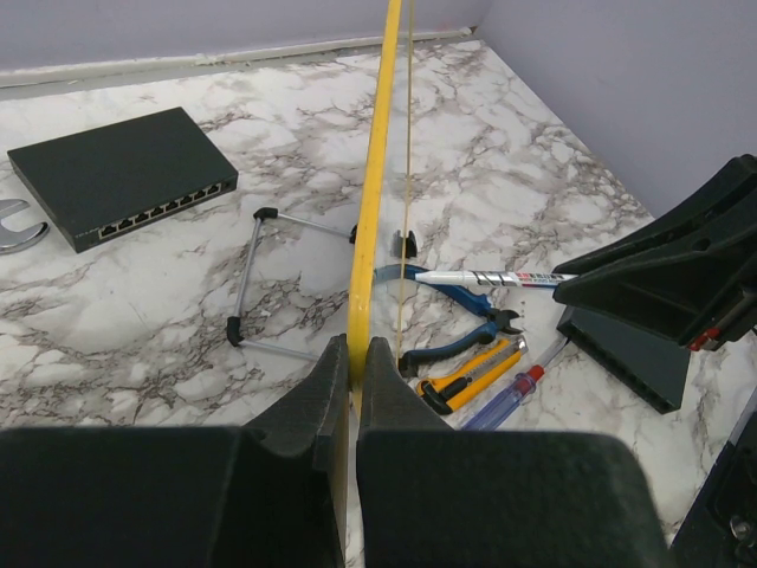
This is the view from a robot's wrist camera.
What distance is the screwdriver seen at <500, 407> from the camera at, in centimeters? About 44.0 centimeters.
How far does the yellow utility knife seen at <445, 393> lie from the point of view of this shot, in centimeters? About 41.8 centimeters.
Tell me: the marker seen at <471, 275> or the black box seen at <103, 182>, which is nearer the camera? The marker.
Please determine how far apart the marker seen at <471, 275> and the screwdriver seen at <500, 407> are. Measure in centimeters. About 20.9 centimeters.
